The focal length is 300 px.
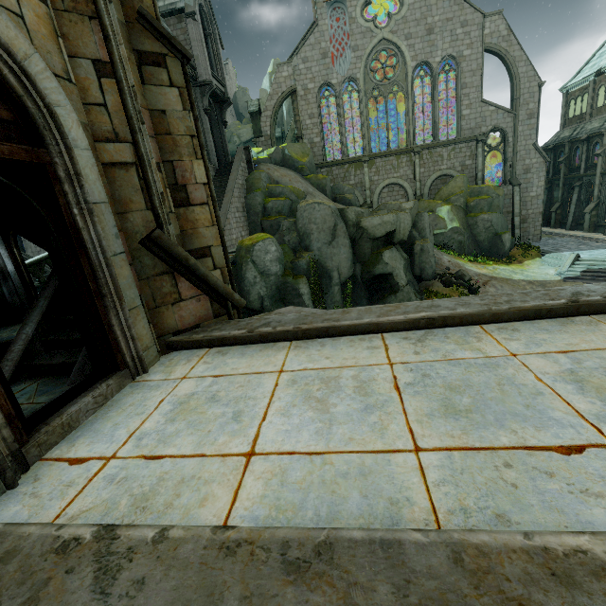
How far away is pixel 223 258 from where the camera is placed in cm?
709

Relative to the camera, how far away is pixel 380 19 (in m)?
35.1

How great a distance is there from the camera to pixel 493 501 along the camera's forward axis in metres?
1.82

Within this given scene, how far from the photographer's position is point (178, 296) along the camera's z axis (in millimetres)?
4738

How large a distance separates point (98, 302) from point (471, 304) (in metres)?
4.84

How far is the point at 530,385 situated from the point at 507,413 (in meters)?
0.51

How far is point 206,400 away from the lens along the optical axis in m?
3.34

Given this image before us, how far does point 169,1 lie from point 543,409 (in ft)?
101

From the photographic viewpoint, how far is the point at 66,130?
3.40m

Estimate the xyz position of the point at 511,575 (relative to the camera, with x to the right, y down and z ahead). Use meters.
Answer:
(0.89, 1.15, 1.29)

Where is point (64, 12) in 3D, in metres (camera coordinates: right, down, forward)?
(-2.76, -3.36, 3.51)

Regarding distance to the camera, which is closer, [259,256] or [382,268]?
[259,256]

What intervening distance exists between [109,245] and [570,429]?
4.98m

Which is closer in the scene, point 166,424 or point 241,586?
point 241,586

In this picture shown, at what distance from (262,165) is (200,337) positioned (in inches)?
965

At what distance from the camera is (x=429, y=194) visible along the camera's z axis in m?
30.6

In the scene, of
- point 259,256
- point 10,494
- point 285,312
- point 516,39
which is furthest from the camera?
point 516,39

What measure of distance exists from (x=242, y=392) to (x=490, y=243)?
1196 inches

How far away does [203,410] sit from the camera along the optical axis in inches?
125

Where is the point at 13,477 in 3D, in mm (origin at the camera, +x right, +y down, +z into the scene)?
(-2370, 1431, 2482)

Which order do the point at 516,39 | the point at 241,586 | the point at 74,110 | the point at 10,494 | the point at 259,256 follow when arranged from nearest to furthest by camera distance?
the point at 241,586 < the point at 10,494 < the point at 74,110 < the point at 259,256 < the point at 516,39

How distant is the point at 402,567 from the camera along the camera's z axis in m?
1.37

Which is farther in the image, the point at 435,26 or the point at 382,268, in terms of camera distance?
the point at 435,26
